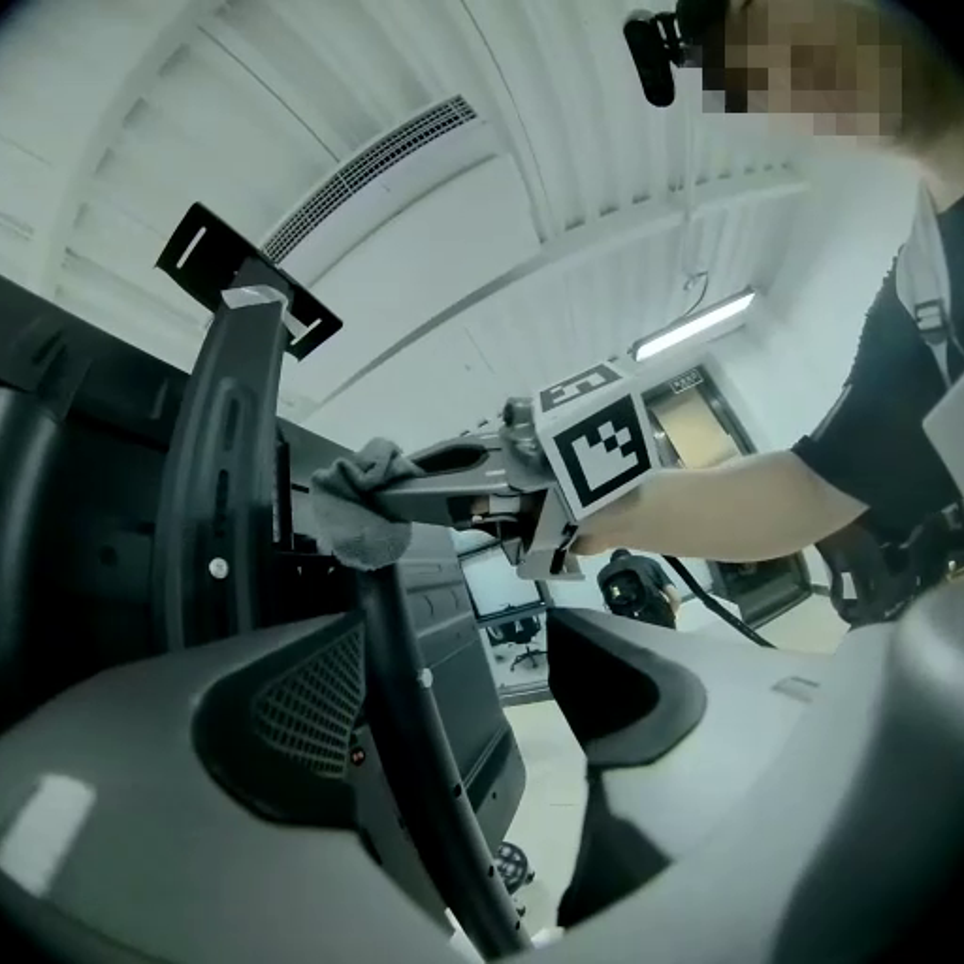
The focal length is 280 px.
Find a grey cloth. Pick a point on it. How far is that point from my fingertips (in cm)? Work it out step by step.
Where the fingertips would meet: at (476, 608), depth ≈ 11.0 cm
Grey cloth: at (366, 541), depth ≈ 18.8 cm
Ahead = object depth - fingertip depth = 18.8 - 11.0 = 7.8 cm
Right of the fingertips ≈ -7.0 cm
Down from the fingertips ≈ -0.9 cm
Straight-line distance = √(ahead² + right² + down²) = √(7.8² + (-7.0)² + (-0.9)²) = 10.5 cm
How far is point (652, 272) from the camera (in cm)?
155.5
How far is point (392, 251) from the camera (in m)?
0.935
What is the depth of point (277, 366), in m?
0.234
